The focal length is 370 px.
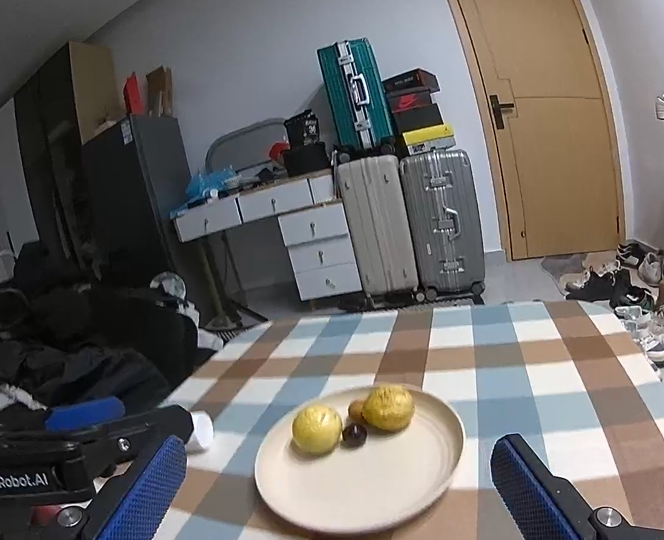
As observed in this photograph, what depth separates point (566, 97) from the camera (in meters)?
1.83

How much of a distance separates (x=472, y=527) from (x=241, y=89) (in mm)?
2551

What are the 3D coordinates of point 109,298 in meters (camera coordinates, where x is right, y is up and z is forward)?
(-0.559, -0.050, 0.817)

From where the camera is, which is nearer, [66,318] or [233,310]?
[66,318]

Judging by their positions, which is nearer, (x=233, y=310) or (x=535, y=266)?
(x=535, y=266)

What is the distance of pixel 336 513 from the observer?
0.26 metres

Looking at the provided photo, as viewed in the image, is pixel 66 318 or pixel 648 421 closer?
pixel 648 421

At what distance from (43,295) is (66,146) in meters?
2.09

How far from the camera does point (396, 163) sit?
178.3cm

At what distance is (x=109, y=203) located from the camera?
204.5 centimetres

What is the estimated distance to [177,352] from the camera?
33.16 inches

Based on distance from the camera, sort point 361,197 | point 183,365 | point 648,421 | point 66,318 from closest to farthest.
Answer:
1. point 648,421
2. point 66,318
3. point 183,365
4. point 361,197

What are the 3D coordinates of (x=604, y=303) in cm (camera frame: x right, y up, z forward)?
(119.0, -9.2, 130.6)

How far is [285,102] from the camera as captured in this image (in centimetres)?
220.4

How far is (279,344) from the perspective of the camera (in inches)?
25.50

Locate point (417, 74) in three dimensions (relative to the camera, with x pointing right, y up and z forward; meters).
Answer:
(0.435, 1.052, 1.735)

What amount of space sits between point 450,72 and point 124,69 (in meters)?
2.38

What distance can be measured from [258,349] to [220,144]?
2015mm

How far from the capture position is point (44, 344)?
64.5cm

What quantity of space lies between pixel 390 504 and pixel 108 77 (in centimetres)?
317.7

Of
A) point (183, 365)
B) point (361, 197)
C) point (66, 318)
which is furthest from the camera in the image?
point (361, 197)

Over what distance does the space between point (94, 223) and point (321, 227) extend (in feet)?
5.52

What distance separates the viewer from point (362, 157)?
1825 mm
